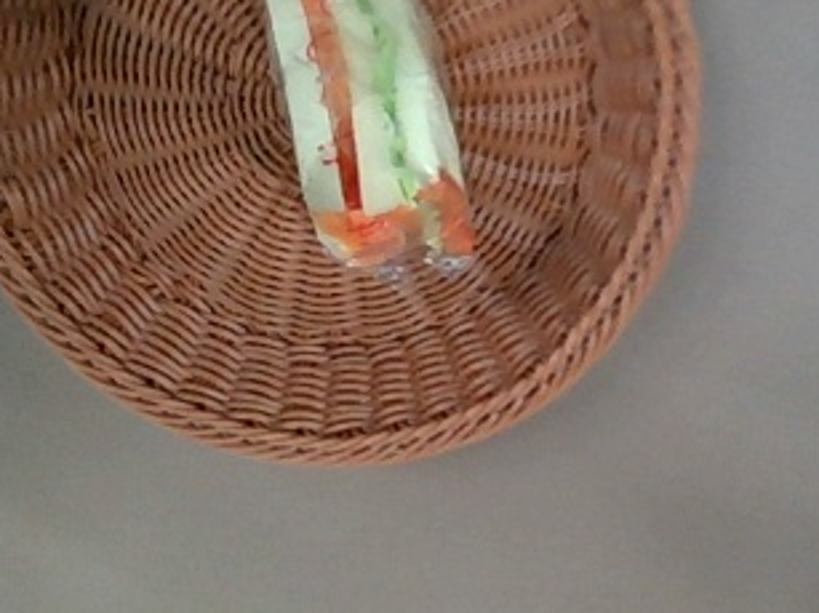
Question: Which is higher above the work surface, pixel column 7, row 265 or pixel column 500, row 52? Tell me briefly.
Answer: It's pixel column 7, row 265.

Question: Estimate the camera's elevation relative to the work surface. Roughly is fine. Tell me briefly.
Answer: The camera is at 17 inches.

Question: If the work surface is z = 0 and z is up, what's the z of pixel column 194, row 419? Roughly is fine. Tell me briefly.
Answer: It's 2 inches up.

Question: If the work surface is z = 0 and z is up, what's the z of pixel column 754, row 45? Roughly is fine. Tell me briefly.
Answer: Its height is 0 inches.

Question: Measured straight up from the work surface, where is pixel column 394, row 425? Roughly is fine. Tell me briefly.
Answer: It's 2 inches up.

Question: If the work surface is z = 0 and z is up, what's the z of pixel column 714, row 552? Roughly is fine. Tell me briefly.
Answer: It's 0 inches up.

